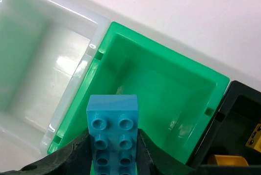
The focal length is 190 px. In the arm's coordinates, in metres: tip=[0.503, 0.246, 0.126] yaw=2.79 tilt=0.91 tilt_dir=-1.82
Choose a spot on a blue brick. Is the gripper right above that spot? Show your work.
Blue brick: at (112, 139)
Spot straight below the gripper: (114, 132)
Error right in the image ≈ 0.003 m
Error up in the image ≈ -0.002 m
Image right, in the arm's axes = (cos(yaw), sin(yaw)) = (cos(2.79), sin(2.79)) = (-0.939, 0.344)
Image up, in the arm's axes = (-sin(yaw), cos(yaw)) = (-0.344, -0.939)
Move = error right × image right + error up × image up = 0.003 × (-0.939, 0.344) + (-0.002) × (-0.344, -0.939) = (-0.002, 0.003) m
Target = tip + move = (0.503, 0.246) + (-0.002, 0.003) = (0.501, 0.249) m
Distance to move = √((-0.002)² + 0.003²) = 0.004 m
Lined up (within 0.02 m)? 0.004 < 0.02, so yes
